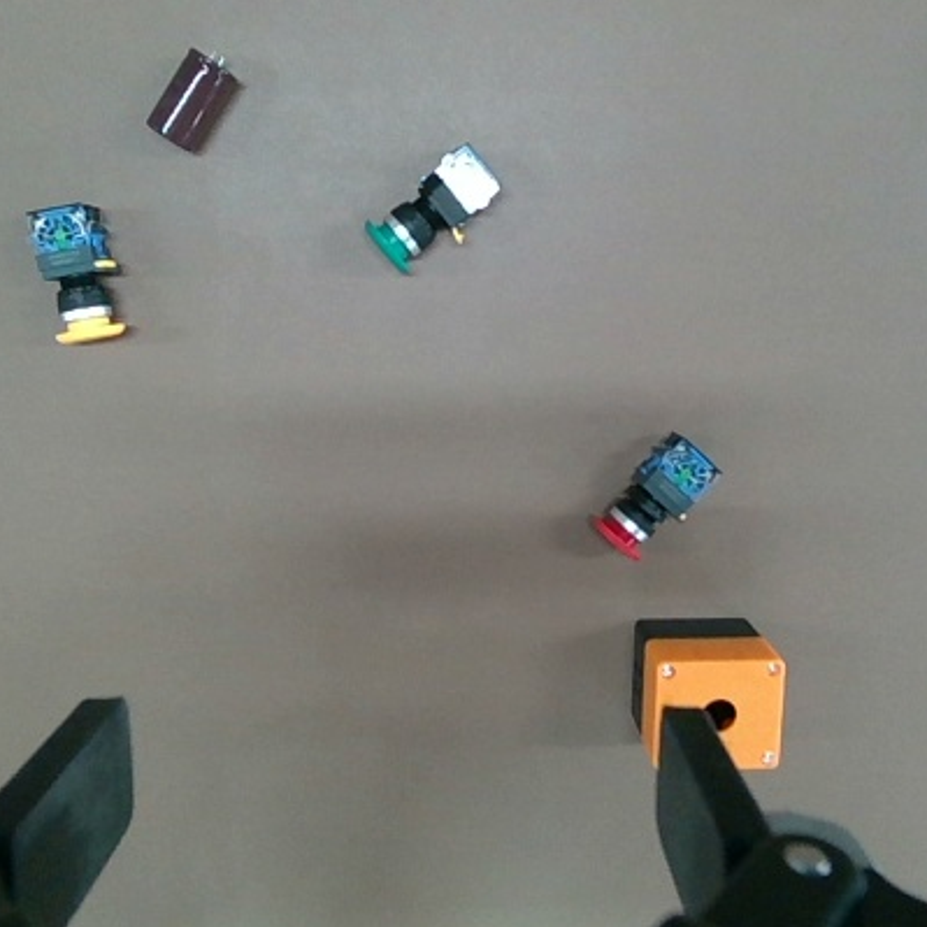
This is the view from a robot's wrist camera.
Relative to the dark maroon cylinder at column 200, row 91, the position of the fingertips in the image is lower.
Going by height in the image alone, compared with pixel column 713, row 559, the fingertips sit lower.
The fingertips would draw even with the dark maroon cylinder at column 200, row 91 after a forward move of 36.9 cm.
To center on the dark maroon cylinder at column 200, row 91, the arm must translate left.
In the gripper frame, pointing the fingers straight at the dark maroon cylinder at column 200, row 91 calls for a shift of 13.3 cm left and 19.1 cm up.
